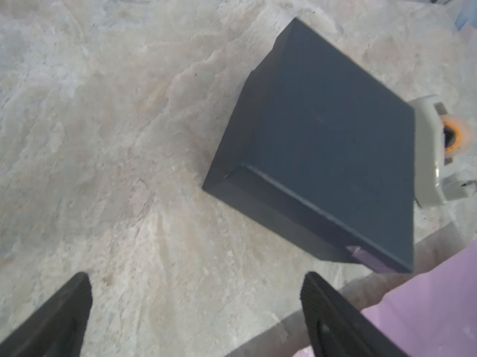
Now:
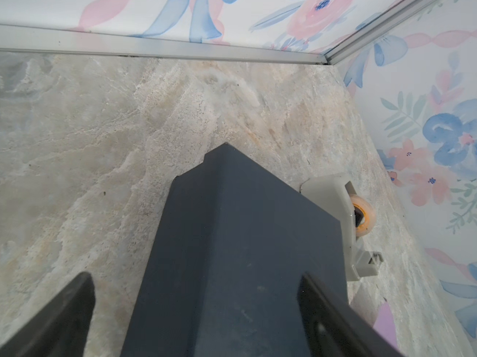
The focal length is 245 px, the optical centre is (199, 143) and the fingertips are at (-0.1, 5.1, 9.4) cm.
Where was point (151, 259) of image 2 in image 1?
[229, 126]
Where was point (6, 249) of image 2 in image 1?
[136, 92]
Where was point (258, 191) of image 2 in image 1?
[323, 58]
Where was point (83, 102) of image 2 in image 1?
[182, 11]
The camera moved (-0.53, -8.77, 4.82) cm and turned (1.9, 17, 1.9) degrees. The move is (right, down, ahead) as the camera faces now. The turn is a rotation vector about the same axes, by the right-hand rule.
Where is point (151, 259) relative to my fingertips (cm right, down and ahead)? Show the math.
In image 1: (229, 126)
Lens distortion: small
Without the rotation = (229, 126) rotated by (-1.9, -17, -1.9) degrees = (155, 134)
Shift in y = 134 - 259 = -125 px
Pixels from centre = 134 - 143 = -9 px
Depth = (focal length * move down - pixels from centre * move ahead) / shift = (245 * (-8.77) - (-9) * 4.82) / (-125) = (-2148.65 - (-43.38)) / (-125) = -2105.27 / (-125) = 16.8 cm
Right of the camera ~ -3.3 cm
Down from the camera ~ 7.5 cm
Offset = (right, down, depth) - fingertips = (-3.3, 7.5, 16.8) - (-0.1, 5.1, 9.4) = (-3.2, 2.4, 7.4) cm
Is that point where the fingertips would close? no
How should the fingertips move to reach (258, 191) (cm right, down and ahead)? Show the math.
In image 1: (323, 58)
Lens distortion: small
Without the rotation = (323, 58) rotated by (-1.9, -17, -1.9) degrees = (238, 72)
Shift in y = 72 - 191 = -119 px
Pixels from centre = 72 - 143 = -71 px
Depth = (focal length * move down - pixels from centre * move ahead) / shift = (245 * (-8.77) - (-71) * 4.82) / (-119) = (-2148.65 - (-342.22)) / (-119) = -1806.43 / (-119) = 15.2 cm
Right of the camera ~ 3.7 cm
Down from the camera ~ 2.8 cm
Offset = (right, down, depth) - fingertips = (3.7, 2.8, 15.2) - (-0.1, 5.1, 9.4) = (3.8, -2.3, 5.8) cm
Is that point where the fingertips would close? no
